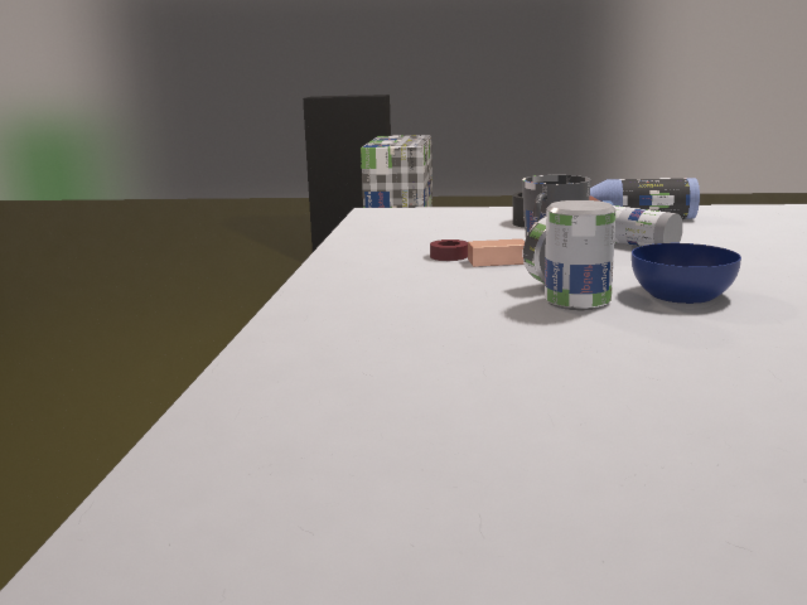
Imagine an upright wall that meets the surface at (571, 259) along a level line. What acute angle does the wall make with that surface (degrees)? 0 deg.
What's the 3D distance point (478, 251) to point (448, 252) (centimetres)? 5 cm.
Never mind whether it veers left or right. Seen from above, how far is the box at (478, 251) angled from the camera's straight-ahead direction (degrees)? 85 deg.
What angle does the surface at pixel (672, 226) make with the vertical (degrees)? 2 deg.
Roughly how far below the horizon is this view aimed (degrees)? 17 deg.
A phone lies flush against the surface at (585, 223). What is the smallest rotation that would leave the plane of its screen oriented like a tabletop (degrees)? 90 deg.
